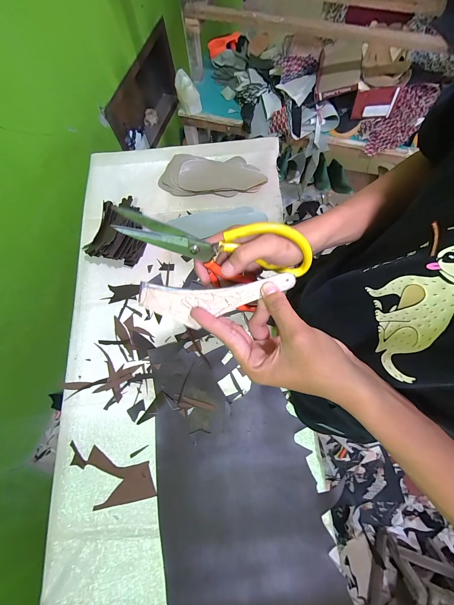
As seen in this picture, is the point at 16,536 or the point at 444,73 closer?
the point at 16,536

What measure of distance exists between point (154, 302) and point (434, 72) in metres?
1.441

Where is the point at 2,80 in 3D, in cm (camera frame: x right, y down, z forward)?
(-101.0, -99.9, 110.7)

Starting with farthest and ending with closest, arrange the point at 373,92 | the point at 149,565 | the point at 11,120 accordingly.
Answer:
the point at 11,120
the point at 373,92
the point at 149,565

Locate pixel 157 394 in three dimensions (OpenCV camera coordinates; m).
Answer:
(-0.168, 0.223, 0.594)

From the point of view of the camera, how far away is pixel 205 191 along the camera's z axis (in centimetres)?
74.0

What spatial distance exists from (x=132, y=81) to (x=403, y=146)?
51.92 inches

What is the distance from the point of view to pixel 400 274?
22.4cm

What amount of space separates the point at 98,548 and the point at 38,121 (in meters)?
1.848

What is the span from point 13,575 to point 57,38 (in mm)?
1967

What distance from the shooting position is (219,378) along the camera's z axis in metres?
0.598

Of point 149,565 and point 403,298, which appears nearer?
point 403,298

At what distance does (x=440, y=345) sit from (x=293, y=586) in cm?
59.4

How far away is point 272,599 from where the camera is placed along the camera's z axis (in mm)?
473

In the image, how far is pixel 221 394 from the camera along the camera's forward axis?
1.922ft

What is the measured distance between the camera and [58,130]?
4.623 feet

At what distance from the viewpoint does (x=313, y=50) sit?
37.44 inches

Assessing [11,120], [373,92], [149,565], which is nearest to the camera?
[149,565]

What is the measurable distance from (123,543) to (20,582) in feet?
1.568

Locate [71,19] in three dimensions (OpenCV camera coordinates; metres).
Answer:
(-0.655, -1.191, 1.036)

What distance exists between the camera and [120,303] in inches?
26.21

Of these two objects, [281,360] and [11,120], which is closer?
[281,360]

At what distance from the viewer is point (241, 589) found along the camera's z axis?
470 millimetres
